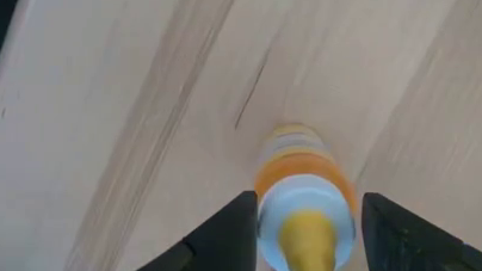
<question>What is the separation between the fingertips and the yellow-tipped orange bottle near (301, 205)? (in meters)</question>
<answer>Measured at the fingertips, my distance to the yellow-tipped orange bottle near (301, 205) is 0.007 meters.</answer>
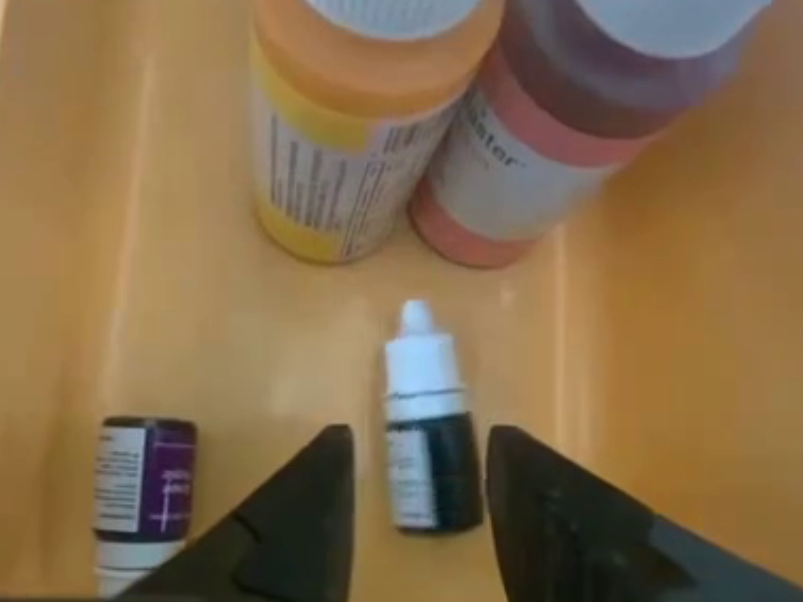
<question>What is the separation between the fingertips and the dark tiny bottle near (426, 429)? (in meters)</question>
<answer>Measured at the fingertips, my distance to the dark tiny bottle near (426, 429) is 0.030 meters.</answer>
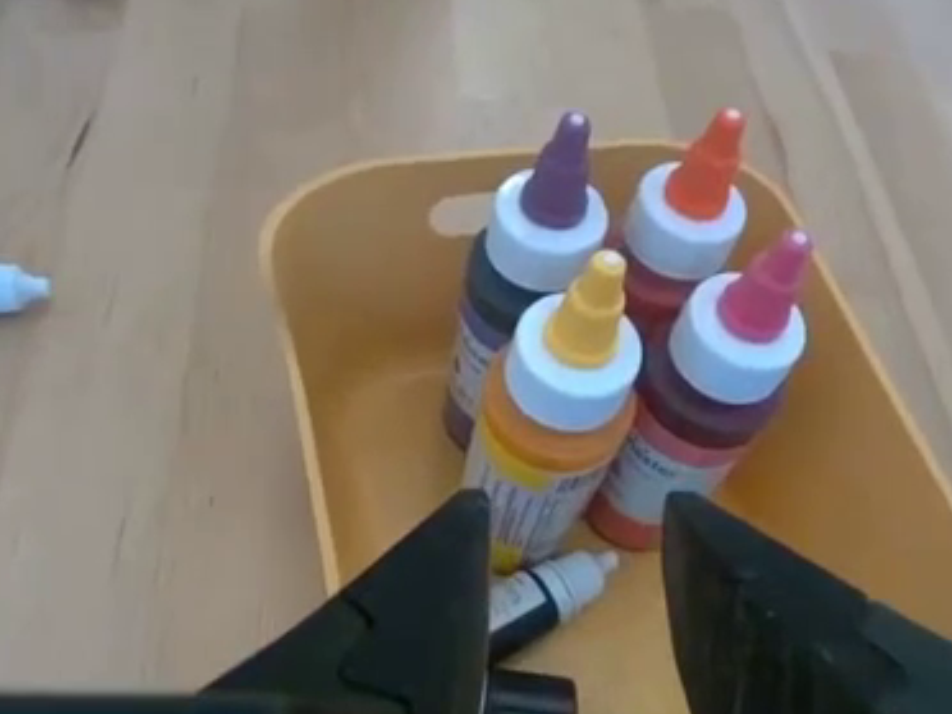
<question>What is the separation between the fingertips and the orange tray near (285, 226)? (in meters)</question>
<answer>Measured at the fingertips, my distance to the orange tray near (285, 226) is 0.126 meters.</answer>
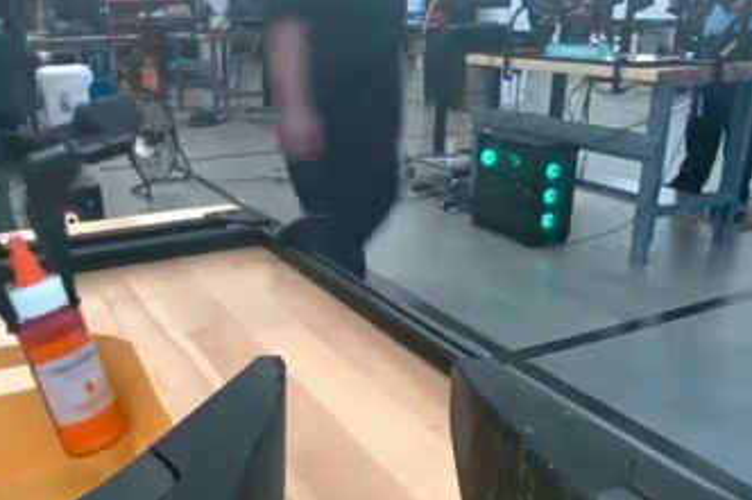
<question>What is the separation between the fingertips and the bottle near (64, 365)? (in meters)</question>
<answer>Measured at the fingertips, my distance to the bottle near (64, 365) is 0.281 meters.</answer>
